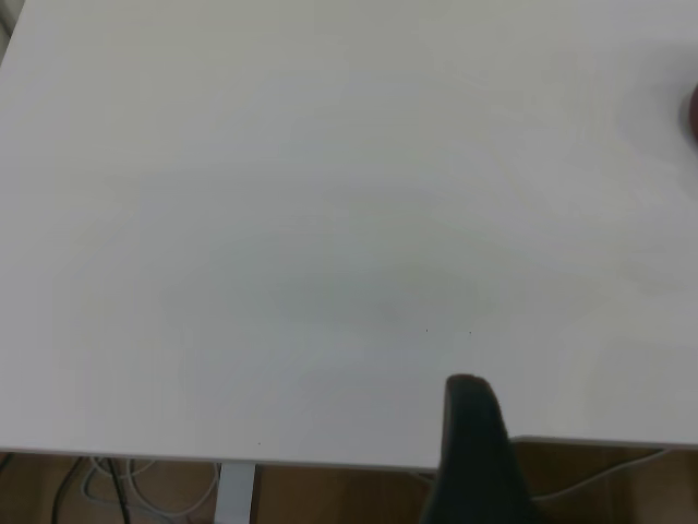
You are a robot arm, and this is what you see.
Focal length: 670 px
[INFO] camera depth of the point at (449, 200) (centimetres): 53.6
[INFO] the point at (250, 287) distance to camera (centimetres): 50.4
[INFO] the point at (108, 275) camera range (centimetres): 51.0
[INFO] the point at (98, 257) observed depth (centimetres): 51.7
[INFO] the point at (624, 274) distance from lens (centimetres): 50.5
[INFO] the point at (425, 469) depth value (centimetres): 9.4
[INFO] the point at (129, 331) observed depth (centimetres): 49.0
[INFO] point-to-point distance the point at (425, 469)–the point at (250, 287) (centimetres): 42.0
